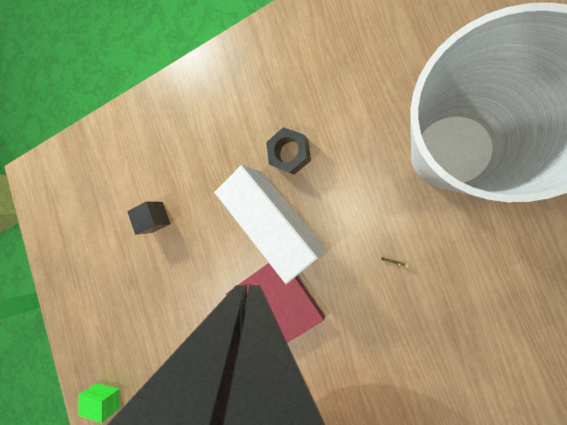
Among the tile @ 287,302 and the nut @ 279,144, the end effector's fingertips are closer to the tile.
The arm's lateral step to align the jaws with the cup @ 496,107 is 14.9 centimetres right.
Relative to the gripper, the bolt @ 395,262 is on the right.
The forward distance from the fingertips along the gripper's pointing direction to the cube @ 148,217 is 14.3 centimetres.
